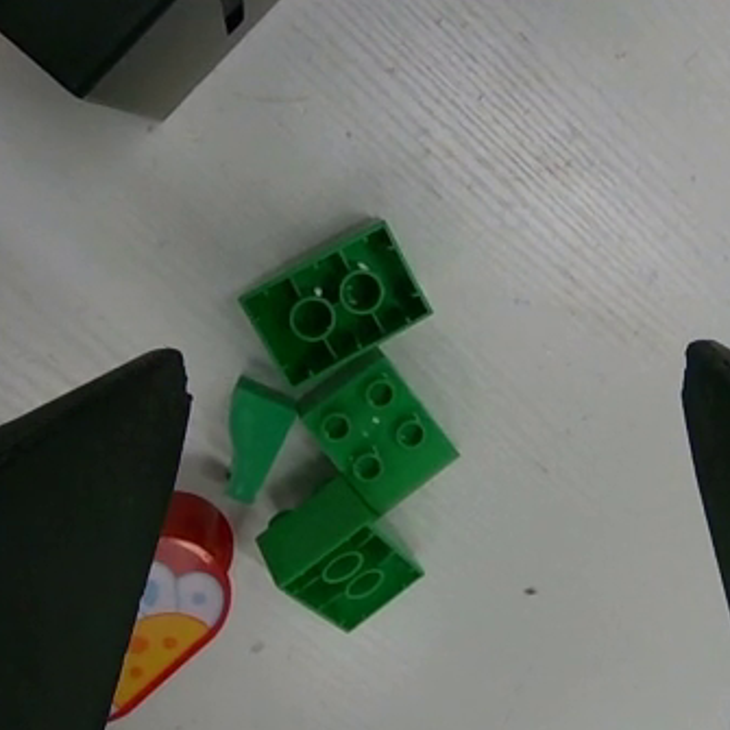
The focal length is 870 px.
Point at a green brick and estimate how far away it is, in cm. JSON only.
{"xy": [345, 299], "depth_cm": 25.4}
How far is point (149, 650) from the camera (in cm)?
23.9
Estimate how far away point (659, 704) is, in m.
0.318
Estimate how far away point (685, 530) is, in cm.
31.2
